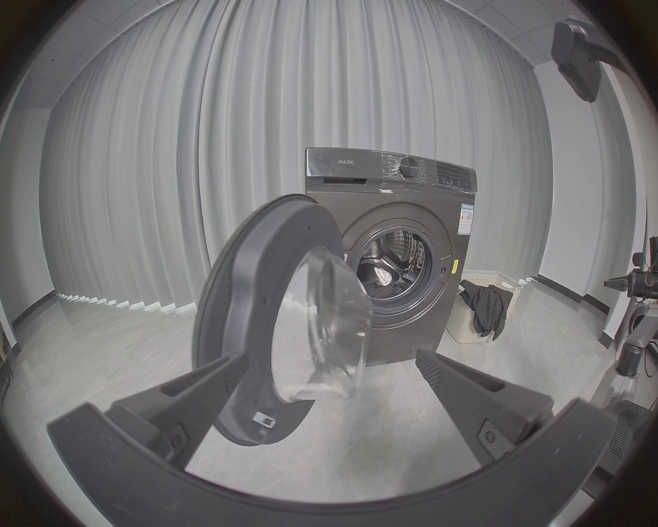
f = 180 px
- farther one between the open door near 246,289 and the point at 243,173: the point at 243,173
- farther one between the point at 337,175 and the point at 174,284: the point at 174,284
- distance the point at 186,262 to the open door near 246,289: 1156 mm
